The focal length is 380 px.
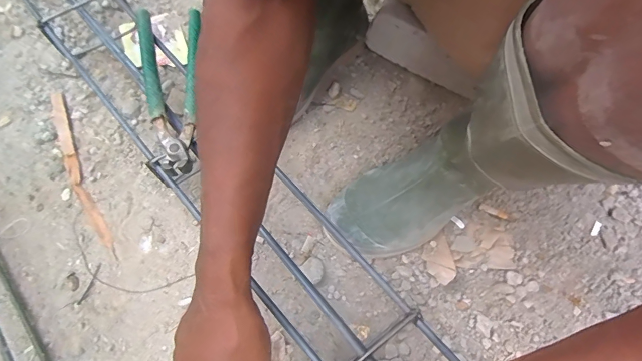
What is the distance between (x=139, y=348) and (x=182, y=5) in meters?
0.531

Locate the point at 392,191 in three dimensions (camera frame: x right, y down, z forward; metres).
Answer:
(0.087, 0.014, 0.454)

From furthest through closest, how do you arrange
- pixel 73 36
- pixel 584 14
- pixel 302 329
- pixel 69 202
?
1. pixel 73 36
2. pixel 69 202
3. pixel 302 329
4. pixel 584 14

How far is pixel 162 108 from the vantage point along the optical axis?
1.444ft

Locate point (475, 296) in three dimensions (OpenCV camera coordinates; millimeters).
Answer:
(189, 142, 463)

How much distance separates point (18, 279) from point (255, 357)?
358 millimetres

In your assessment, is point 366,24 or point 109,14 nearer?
point 366,24

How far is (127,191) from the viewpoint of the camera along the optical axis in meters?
0.512

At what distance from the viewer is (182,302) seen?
45.2cm

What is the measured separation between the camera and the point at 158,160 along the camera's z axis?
0.434 m

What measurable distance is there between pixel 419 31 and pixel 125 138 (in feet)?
1.435

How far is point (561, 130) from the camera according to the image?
0.193 metres

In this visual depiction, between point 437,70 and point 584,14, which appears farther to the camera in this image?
point 437,70

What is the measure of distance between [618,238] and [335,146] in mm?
385

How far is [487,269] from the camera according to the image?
0.472 meters

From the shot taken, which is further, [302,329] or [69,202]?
[69,202]

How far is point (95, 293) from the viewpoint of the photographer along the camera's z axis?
0.457 metres

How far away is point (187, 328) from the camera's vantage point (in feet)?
1.013

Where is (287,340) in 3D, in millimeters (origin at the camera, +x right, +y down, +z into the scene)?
(-38, 184, 434)

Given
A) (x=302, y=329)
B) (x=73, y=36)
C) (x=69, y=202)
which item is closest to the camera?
(x=302, y=329)

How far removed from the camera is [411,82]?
570 mm

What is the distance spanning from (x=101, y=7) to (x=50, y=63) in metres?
0.124

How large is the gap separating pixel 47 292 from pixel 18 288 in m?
0.035
